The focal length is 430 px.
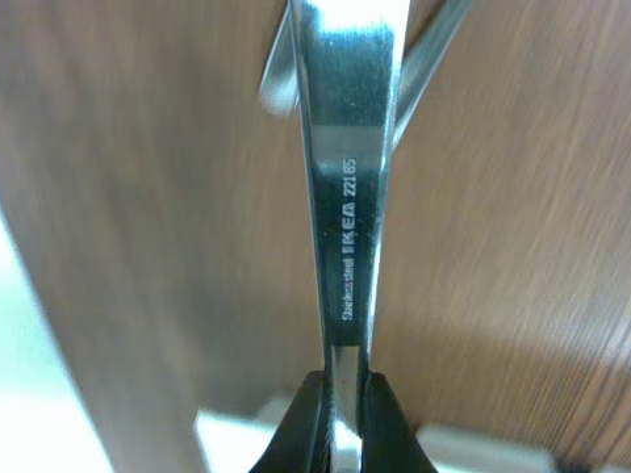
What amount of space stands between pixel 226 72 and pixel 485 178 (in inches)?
5.18

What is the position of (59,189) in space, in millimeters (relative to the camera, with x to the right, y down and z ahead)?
(-164, -30, 284)

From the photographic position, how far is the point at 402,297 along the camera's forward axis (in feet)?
0.770

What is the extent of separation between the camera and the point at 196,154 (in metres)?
0.235

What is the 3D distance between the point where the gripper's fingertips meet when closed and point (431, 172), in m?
0.129

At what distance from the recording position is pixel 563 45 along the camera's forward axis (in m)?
0.155

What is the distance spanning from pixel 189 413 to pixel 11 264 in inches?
6.98

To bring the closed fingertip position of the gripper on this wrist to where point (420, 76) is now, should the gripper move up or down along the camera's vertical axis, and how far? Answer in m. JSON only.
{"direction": "up", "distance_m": 0.102}

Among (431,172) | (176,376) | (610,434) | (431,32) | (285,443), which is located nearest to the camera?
(285,443)

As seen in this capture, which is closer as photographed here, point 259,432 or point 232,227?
point 232,227

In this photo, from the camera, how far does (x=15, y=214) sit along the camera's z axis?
310mm

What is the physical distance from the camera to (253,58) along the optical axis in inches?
7.84

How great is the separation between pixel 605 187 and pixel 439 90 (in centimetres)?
8.2

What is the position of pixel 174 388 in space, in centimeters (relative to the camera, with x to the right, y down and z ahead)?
(-11.3, 12.2, 35.1)

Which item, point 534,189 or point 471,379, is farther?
point 471,379

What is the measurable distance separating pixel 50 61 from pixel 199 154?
95 millimetres

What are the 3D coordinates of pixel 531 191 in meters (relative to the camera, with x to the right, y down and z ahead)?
(0.097, -0.020, 0.184)

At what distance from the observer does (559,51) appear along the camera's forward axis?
6.16 inches

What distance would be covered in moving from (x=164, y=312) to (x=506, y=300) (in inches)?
8.90

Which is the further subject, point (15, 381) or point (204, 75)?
point (15, 381)

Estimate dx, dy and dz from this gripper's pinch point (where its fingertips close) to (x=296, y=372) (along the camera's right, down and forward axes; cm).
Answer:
(-1.8, 5.9, 19.9)

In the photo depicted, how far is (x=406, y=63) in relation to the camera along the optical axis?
177 mm

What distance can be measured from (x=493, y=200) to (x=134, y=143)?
7.67 inches

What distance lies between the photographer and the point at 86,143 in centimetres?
25.8

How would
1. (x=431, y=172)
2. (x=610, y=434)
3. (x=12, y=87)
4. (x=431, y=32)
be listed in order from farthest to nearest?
(x=12, y=87)
(x=610, y=434)
(x=431, y=172)
(x=431, y=32)

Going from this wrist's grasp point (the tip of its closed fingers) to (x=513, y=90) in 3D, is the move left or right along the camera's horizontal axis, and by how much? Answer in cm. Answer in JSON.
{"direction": "right", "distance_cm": 7.5}

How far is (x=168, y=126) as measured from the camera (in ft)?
0.763
